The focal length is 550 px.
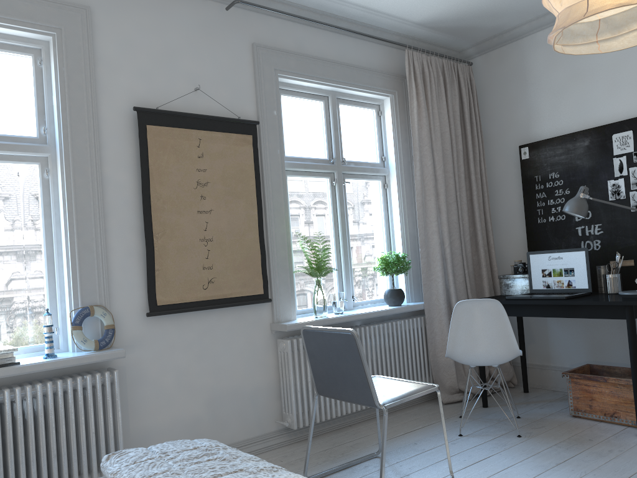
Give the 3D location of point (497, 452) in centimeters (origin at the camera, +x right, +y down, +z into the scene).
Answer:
(97, 111, 300)

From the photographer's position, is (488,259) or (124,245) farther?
(488,259)

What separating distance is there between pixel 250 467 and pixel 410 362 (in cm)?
277

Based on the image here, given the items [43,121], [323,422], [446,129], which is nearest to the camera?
[43,121]

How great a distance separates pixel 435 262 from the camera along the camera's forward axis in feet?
13.4

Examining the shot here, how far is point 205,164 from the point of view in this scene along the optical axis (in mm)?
3214

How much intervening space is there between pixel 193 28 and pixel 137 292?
5.22 ft

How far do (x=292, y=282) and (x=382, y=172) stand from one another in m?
1.26

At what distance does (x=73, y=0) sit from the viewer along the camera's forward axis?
287 cm

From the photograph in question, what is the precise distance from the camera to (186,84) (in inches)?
127

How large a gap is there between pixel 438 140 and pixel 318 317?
5.48 ft

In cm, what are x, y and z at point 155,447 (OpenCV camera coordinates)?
(-47, 58, 160)

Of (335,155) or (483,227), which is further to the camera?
(483,227)

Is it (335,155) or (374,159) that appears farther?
(374,159)

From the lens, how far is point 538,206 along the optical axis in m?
4.23

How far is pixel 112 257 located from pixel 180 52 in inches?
49.7

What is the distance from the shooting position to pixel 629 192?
12.2ft

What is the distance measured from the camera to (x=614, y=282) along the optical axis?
11.7 ft

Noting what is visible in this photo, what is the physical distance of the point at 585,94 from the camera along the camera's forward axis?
156 inches

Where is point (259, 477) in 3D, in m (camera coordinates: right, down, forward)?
(-0.14, 0.53, 1.29)

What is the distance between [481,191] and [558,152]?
644 mm

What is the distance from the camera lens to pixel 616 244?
149 inches

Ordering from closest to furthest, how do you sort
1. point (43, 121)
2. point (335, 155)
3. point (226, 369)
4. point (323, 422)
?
point (43, 121)
point (226, 369)
point (323, 422)
point (335, 155)
